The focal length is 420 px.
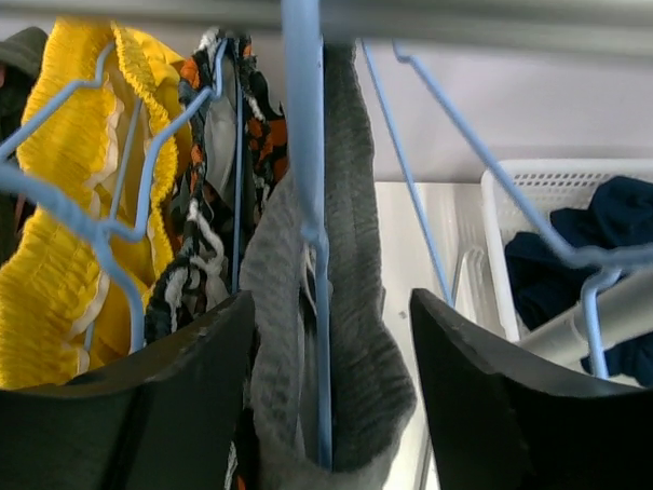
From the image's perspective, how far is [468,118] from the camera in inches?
19.40

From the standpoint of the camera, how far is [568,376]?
0.236 ft

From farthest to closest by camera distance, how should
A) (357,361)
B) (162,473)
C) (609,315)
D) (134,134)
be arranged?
1. (134,134)
2. (357,361)
3. (609,315)
4. (162,473)

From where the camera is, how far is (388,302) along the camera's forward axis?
542 mm

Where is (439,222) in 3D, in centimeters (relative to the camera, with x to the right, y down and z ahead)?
(16.0, -3.2, 58.9)

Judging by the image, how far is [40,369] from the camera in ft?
0.63

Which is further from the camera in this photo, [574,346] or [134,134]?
[134,134]

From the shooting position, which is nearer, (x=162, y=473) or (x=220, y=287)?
(x=162, y=473)

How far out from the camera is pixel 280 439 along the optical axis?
0.16 meters

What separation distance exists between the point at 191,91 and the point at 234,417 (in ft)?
0.61

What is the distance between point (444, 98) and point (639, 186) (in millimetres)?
274

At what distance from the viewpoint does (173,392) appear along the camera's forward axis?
73 mm

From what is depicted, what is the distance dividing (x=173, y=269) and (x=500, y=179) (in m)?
0.42

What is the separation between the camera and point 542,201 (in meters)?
0.56

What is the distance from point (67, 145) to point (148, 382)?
0.756ft

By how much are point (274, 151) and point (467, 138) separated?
0.993 ft

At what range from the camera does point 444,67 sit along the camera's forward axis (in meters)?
0.42

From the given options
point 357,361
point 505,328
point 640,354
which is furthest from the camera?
point 505,328

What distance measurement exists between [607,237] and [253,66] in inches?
18.43

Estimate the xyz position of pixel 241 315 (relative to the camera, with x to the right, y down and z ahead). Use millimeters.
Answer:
(-25, 21, 124)

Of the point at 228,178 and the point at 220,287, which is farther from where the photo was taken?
the point at 228,178

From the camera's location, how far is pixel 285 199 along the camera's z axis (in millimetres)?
215

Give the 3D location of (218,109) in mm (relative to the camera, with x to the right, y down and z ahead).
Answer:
(-67, -84, 259)
